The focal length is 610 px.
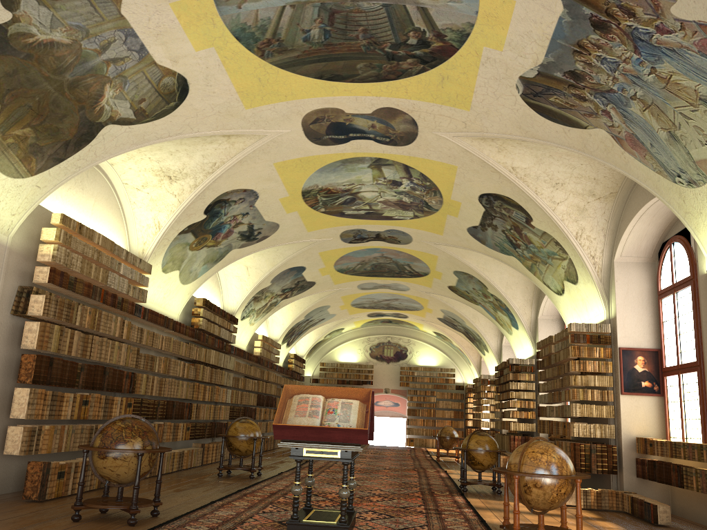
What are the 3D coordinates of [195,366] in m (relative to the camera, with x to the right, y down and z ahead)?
(-4.63, 2.62, 17.90)

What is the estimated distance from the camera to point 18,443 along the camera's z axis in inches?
387

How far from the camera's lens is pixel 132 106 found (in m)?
10.4

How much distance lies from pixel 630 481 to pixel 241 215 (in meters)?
11.1

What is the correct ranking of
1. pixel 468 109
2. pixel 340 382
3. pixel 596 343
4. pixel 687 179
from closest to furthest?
pixel 687 179 < pixel 468 109 < pixel 596 343 < pixel 340 382

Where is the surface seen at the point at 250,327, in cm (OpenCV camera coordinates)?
(-419, 204, 2485)

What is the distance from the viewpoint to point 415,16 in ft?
29.8

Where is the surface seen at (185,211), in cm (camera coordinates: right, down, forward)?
(-397, -155, 1447)

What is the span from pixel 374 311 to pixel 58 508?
1028 inches

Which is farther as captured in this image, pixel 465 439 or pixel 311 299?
pixel 311 299

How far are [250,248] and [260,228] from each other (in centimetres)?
126

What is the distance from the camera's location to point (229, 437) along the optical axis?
49.1ft

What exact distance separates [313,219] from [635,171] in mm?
10189

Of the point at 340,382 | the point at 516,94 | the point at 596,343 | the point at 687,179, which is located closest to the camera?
the point at 687,179

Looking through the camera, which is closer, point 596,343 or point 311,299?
point 596,343

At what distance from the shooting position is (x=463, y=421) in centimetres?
3700

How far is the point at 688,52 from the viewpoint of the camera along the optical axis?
24.0 feet

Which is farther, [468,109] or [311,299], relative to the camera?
[311,299]

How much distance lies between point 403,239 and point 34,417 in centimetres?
1302

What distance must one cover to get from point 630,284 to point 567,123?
194 inches

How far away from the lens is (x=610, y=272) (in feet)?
45.2

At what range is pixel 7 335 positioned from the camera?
1031 cm

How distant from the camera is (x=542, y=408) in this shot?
1592 cm
